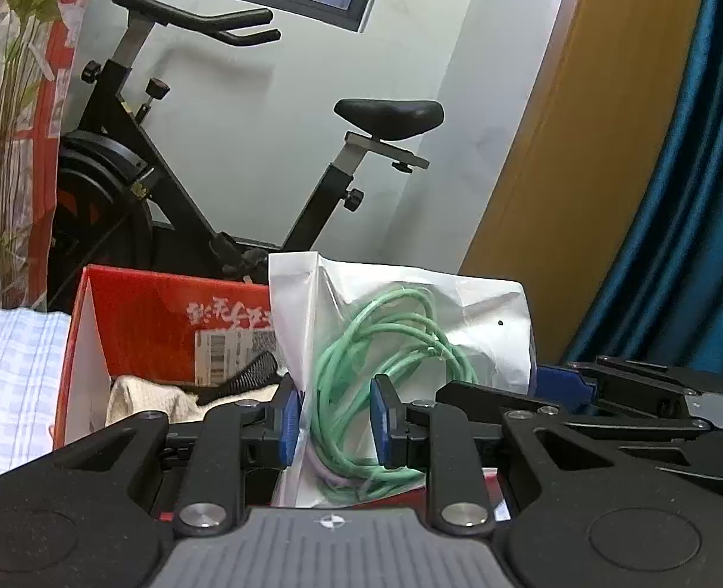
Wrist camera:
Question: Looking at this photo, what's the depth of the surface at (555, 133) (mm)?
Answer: The depth is 653mm.

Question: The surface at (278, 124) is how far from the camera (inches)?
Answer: I'd estimate 45in.

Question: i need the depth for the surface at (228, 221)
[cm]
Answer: Close to 127cm.

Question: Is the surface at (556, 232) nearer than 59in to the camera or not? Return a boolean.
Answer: true

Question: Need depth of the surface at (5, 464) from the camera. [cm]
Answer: I'd say 23cm.

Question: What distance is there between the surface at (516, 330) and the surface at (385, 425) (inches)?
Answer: 4in

